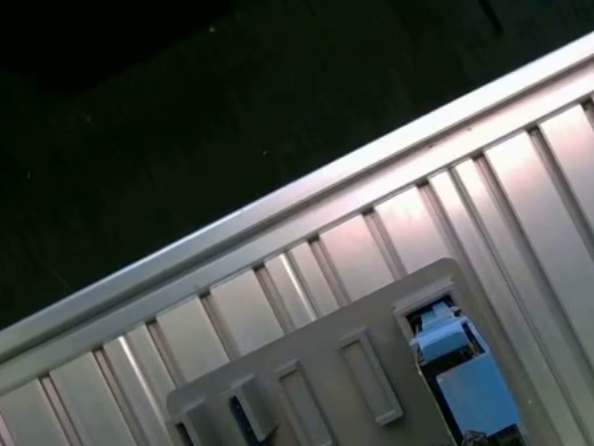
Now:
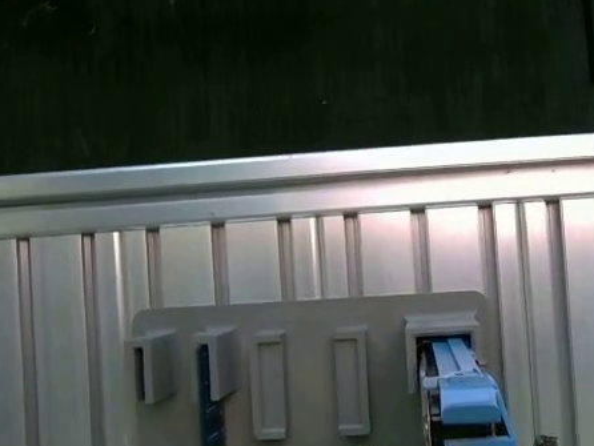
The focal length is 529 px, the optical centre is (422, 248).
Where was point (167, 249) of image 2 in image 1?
[170, 333]
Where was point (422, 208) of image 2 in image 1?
[371, 207]
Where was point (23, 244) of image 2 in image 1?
[45, 380]
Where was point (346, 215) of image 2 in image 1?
[310, 239]
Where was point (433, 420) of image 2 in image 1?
[421, 365]
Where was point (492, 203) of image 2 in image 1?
[427, 178]
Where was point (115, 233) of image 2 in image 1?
[120, 338]
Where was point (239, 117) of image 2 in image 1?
[193, 198]
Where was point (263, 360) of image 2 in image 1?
[288, 390]
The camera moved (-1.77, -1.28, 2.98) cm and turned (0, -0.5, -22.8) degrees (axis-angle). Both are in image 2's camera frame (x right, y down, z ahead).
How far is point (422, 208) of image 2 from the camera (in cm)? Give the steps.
Match in image 1: (371, 207)
Lens distortion: small
Corrected for the turn = (371, 207) rotated by (0, 0.5, 22.8) degrees = (395, 191)
Disparity in x = 395 − 422 = -27 px
Pixels from centre = 395 − 422 = -27 px
Depth = (focal length × move right − pixels from centre × move ahead) / disparity = (529 × (-1.77) − (-27) × 2.98) / (-27) = (-936.33 − (-80.46)) / (-27) = -855.87 / (-27) = 31.7 cm
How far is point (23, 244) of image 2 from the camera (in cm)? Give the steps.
Match in image 1: (45, 380)
Lens distortion: too large to triangulate
Estimated depth ≈ 31.5 cm
